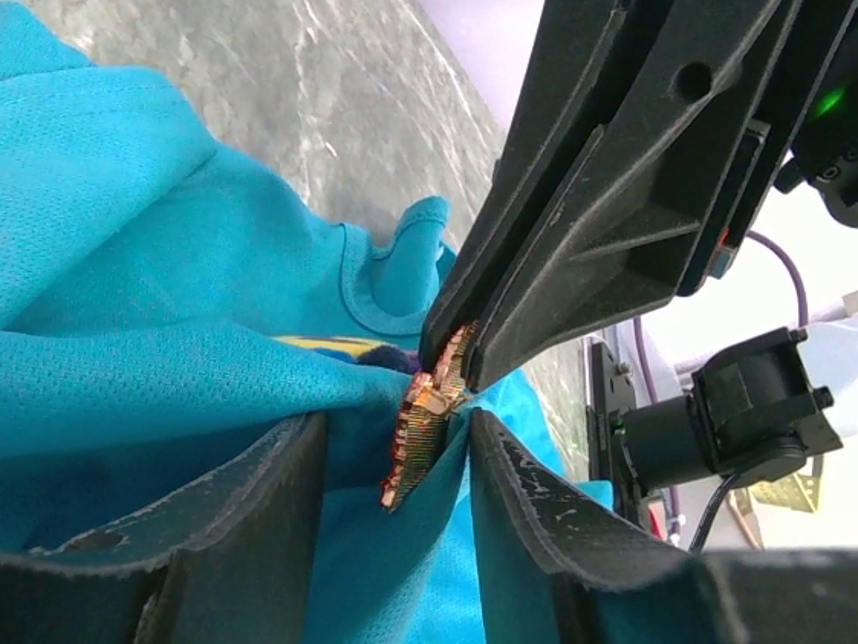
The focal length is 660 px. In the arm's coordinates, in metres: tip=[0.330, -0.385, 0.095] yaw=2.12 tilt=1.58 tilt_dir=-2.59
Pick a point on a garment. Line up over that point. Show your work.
Garment: at (54, 263)
Going straight down, the gripper lands at: (396, 421)
Gap right in the image ≈ -0.065 m
Gap up in the image ≈ 0.032 m
Image right, in the arm's axes = (cos(yaw), sin(yaw)) = (cos(2.12), sin(2.12)) = (-0.522, 0.853)
Image up, in the arm's axes = (-sin(yaw), cos(yaw)) = (-0.853, -0.522)
Move = gap right · image right + gap up · image up = -0.065 · (-0.522, 0.853) + 0.032 · (-0.853, -0.522) = (0.007, -0.072) m
Goal = tip + move = (0.330, -0.385) + (0.007, -0.072) = (0.337, -0.457) m
Distance to move = √(0.007² + (-0.072)²) = 0.072 m
Lined up already (within 0.02 m)? 0.072 ≥ 0.02, so no
